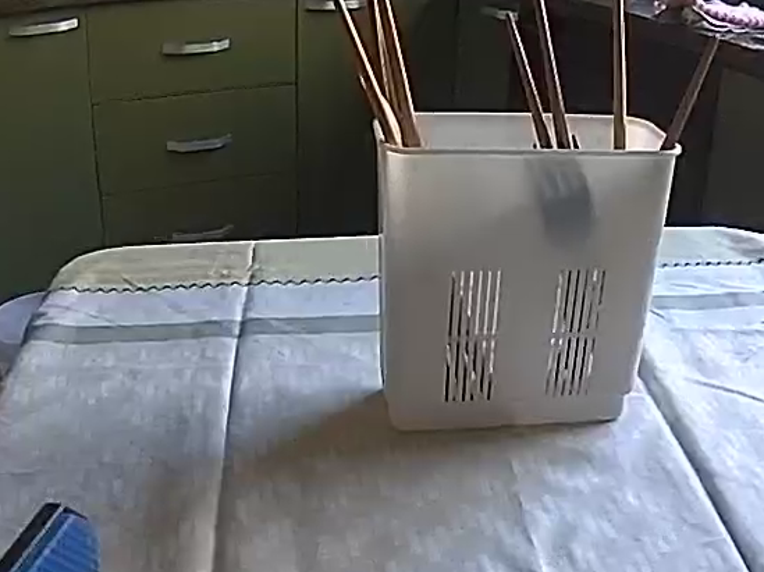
Between saying the white slotted plastic utensil caddy @ column 523, row 272 is on the photo's right and saying it is on the photo's left, which is accurate, the first or the second?
the first
If this photo were rotated 180 degrees, would the white slotted plastic utensil caddy @ column 523, row 272 end up right of centre?
no
